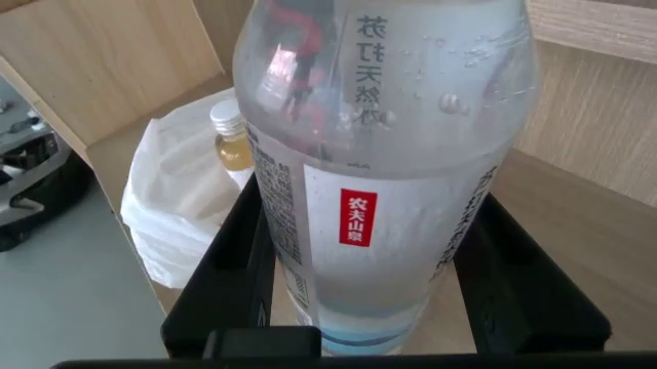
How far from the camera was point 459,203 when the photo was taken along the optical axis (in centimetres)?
6.8

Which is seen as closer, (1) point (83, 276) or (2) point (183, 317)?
(2) point (183, 317)

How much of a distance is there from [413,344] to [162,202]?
0.292 meters

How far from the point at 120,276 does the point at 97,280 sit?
0.103 meters

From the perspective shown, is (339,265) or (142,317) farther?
(142,317)

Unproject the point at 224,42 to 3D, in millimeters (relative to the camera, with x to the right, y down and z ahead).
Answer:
(-230, -311, 739)

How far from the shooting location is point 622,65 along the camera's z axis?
328 mm

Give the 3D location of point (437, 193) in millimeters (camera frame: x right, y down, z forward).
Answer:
(20, 2, 62)

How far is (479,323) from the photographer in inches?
3.52

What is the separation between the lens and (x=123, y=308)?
4.210 ft

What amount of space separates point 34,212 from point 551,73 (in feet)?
6.551

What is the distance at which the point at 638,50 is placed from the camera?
7.13 inches

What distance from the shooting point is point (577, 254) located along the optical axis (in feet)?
1.253

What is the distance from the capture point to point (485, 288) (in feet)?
0.282

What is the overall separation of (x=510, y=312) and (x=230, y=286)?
2.48 inches

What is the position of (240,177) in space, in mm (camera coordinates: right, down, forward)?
(-96, -5, 367)

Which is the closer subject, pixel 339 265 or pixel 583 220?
pixel 339 265

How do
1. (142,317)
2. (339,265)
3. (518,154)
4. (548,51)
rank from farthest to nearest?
1. (142,317)
2. (518,154)
3. (548,51)
4. (339,265)

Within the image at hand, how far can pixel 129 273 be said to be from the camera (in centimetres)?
139.3

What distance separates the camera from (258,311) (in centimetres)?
8.1

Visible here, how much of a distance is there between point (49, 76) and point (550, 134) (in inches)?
31.91

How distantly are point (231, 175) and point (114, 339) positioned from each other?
120.9 cm

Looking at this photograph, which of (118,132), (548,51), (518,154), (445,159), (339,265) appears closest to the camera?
(445,159)
